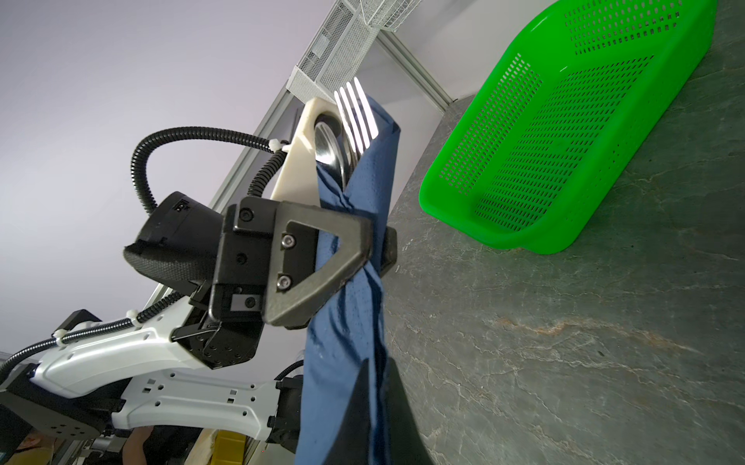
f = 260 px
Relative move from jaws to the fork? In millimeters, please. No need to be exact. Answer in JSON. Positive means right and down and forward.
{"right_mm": -6, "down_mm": -69, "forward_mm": 74}

